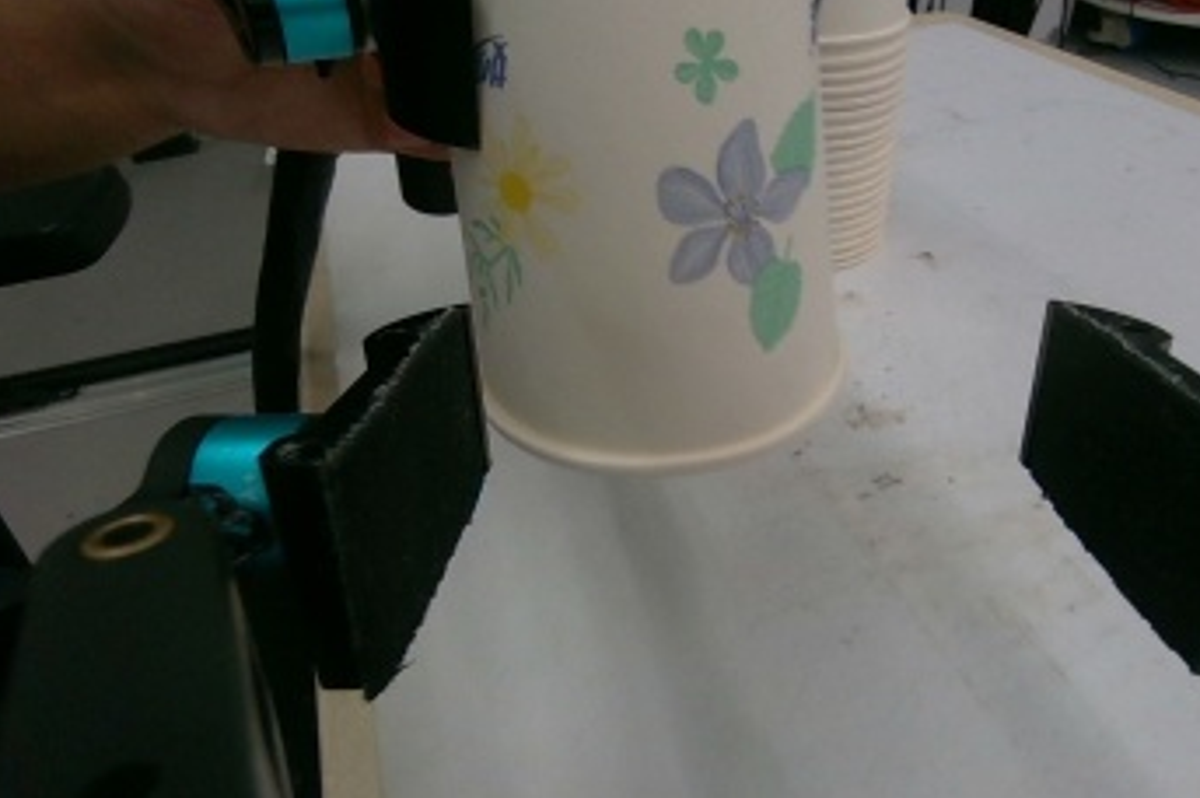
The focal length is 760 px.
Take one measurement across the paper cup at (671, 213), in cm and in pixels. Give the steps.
Actual size ≈ 5.6 cm
Edges: (464, 231), (823, 201)
Apparent size = √((823 - 464)² + (231 - 201)²) = 360 px
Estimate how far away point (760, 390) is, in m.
0.12
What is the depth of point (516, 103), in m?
0.10
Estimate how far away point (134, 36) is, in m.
0.21
